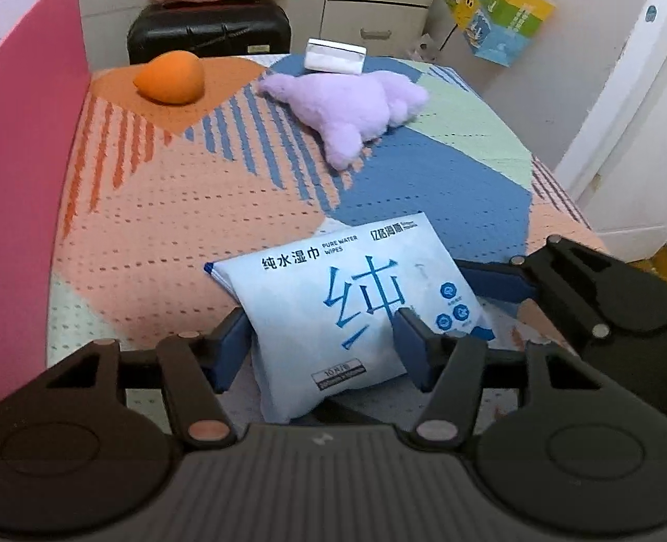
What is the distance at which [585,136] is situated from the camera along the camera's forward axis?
642mm

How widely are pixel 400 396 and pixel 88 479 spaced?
0.141m

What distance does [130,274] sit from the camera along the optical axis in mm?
177

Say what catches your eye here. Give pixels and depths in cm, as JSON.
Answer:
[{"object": "black suitcase", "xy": [211, 29], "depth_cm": 64.5}, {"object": "small white pack", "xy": [334, 57], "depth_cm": 24.0}, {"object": "purple plush toy", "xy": [352, 109], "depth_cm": 23.6}, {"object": "orange soft ball", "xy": [170, 77], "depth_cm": 23.5}]

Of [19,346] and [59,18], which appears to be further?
[59,18]

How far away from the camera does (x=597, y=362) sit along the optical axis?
121 millimetres

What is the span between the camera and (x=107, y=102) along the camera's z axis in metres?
0.248

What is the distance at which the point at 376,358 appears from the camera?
0.528ft

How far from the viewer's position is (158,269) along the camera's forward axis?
18.2cm

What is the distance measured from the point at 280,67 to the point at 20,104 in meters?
0.236

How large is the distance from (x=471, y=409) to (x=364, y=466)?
0.029 m

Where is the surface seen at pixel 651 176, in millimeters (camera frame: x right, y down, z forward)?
(852, -221, 758)

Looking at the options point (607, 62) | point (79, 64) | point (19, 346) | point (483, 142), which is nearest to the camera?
point (19, 346)

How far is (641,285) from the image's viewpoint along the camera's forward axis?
0.136 meters

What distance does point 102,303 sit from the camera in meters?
0.165

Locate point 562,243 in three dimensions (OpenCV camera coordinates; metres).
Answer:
(0.121, -0.012, 0.180)

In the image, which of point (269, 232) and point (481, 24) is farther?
point (481, 24)

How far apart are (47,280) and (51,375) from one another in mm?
117
